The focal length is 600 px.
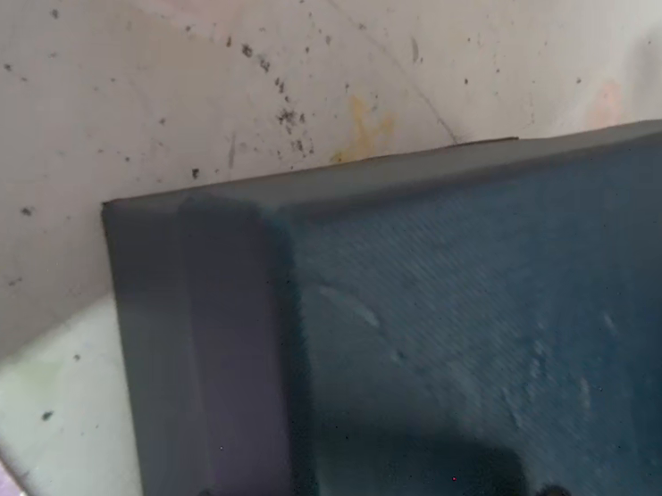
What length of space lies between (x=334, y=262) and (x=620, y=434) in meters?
0.076

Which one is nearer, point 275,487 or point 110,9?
point 275,487

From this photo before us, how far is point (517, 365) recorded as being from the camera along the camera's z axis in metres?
0.096

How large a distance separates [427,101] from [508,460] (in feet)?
0.375

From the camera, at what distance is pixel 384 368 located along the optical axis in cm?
8.0

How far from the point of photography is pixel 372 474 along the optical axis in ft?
0.260

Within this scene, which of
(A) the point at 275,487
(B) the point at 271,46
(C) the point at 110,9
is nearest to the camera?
(A) the point at 275,487

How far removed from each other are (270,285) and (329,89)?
98 millimetres

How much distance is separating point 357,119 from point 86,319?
8.3 centimetres

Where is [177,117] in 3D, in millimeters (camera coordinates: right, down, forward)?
(-34, -28, 136)

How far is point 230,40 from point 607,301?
3.86 inches

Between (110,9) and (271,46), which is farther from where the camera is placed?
(271,46)

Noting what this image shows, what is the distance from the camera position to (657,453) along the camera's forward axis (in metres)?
0.125

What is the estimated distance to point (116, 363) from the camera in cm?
13.7

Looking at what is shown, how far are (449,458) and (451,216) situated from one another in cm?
3.2

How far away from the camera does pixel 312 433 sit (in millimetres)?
74

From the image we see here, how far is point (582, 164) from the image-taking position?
104 mm

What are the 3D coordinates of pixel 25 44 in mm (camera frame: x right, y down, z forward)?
(-57, -36, 116)

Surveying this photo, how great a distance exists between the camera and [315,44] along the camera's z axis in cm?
15.4

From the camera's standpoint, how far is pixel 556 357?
102mm

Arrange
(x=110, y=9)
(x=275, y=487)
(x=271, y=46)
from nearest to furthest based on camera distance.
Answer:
(x=275, y=487) < (x=110, y=9) < (x=271, y=46)

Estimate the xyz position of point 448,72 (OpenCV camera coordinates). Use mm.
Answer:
(38, -53, 186)
